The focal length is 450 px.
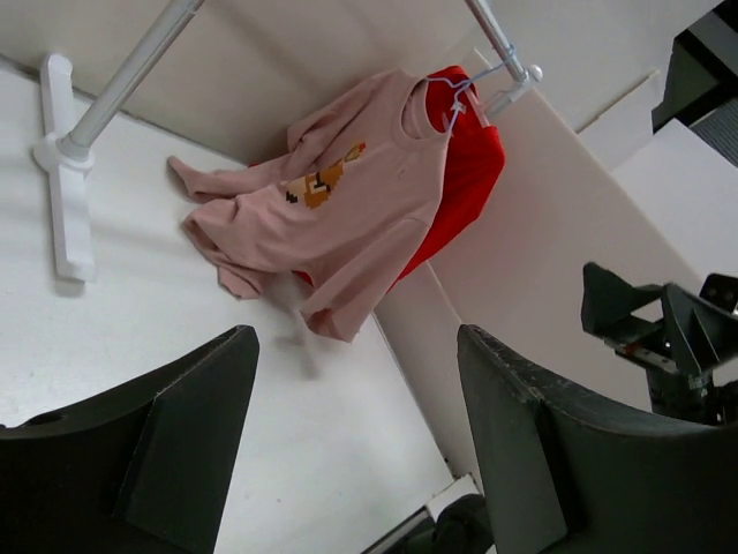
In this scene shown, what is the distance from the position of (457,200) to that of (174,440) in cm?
60.2

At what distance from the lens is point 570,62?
1176mm

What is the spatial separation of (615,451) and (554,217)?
2.796 ft

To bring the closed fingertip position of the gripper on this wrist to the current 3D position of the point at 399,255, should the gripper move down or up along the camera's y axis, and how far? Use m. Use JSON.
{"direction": "up", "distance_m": 0.058}

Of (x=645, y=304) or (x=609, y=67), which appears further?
(x=609, y=67)

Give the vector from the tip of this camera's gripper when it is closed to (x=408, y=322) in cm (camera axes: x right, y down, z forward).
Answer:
(8.4, 6.8, 82.3)

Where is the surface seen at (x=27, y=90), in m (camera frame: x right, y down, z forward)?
(-0.435, -0.243, 0.563)

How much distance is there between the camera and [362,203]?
72.2cm

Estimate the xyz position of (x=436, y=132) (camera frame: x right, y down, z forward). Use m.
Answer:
(0.096, -0.227, 0.677)

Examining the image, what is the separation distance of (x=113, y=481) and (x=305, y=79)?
88.0 centimetres

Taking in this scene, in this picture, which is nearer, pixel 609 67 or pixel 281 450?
pixel 281 450

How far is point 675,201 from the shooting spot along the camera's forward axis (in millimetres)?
1672

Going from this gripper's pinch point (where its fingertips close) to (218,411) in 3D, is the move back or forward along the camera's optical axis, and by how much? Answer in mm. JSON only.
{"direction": "back", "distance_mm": 38}

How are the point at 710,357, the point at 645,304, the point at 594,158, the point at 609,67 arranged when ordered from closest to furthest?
the point at 710,357
the point at 645,304
the point at 594,158
the point at 609,67

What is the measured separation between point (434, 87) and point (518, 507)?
2.618ft

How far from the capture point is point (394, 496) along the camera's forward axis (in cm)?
65.8

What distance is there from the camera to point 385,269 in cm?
69.1

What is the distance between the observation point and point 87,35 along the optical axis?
60.7 centimetres

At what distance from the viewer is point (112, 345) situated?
46.0 cm

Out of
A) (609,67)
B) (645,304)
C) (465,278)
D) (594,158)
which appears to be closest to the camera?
(645,304)

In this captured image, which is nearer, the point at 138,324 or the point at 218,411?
the point at 218,411

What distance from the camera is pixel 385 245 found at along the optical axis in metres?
0.674

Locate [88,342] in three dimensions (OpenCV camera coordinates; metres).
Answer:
(-0.282, 0.058, 0.443)

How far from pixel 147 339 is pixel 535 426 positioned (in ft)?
1.651

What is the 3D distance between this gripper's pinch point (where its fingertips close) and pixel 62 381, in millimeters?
382

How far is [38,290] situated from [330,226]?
0.404 meters

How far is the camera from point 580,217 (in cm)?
80.9
